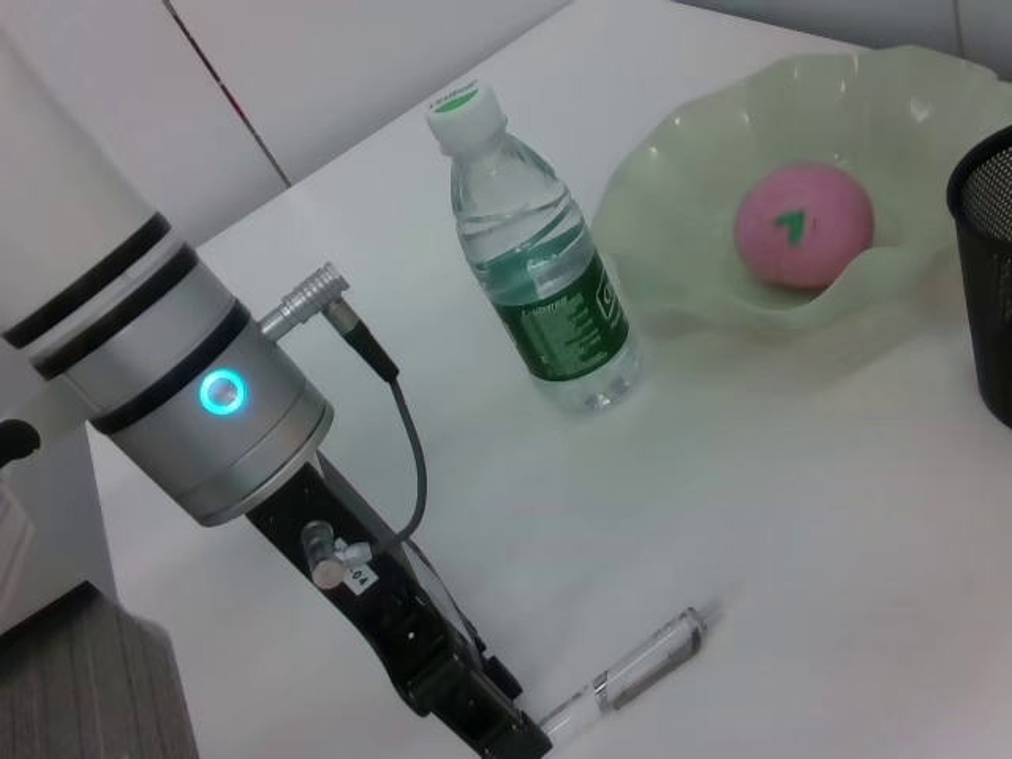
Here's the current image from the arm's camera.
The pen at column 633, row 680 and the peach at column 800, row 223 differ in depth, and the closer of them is the pen.
